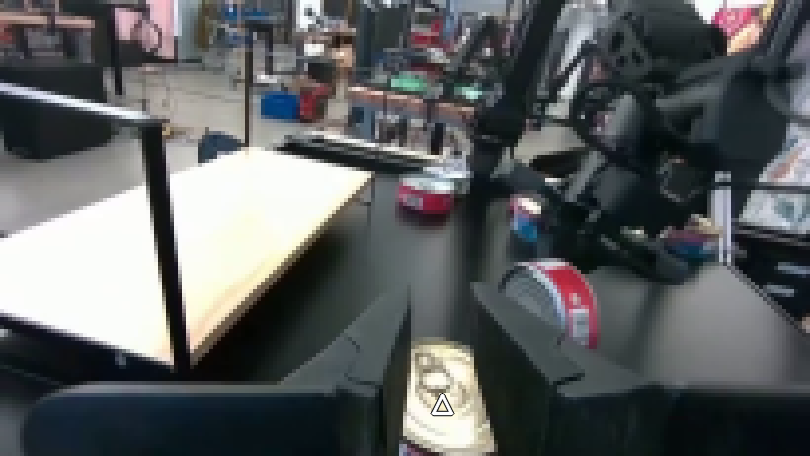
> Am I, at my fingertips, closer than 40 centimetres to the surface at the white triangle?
Yes.
